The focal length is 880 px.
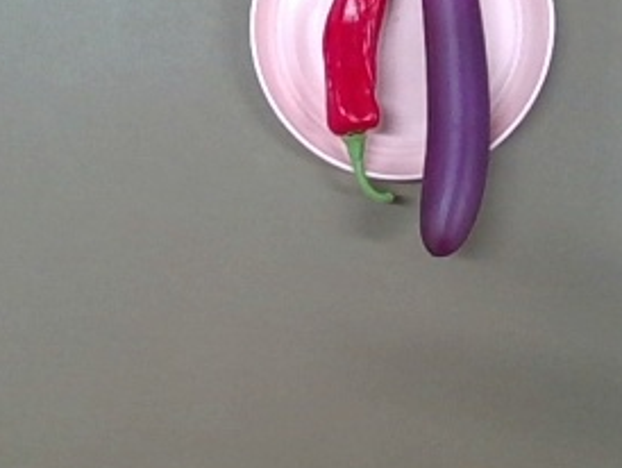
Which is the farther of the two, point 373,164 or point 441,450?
point 441,450

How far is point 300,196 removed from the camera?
2.018ft

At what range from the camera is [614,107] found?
598 millimetres

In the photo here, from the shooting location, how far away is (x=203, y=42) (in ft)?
1.978

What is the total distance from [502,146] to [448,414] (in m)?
0.194

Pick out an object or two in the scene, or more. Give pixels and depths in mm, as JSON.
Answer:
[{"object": "pink plate", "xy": [287, 23], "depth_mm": 591}]

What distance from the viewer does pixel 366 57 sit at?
22.11 inches

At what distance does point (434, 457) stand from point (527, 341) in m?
0.107

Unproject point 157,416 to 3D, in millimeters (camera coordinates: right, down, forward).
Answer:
(-111, 132, 641)

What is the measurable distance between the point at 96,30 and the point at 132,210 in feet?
0.415

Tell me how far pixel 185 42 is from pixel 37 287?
0.668 feet

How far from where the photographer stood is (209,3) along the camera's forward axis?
1.966ft

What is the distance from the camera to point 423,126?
0.600 m

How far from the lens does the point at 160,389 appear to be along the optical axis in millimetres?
638

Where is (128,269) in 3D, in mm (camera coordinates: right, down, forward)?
(-129, 25, 627)

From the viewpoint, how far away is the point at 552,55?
59.5 centimetres

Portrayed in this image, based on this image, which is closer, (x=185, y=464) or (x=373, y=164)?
(x=373, y=164)
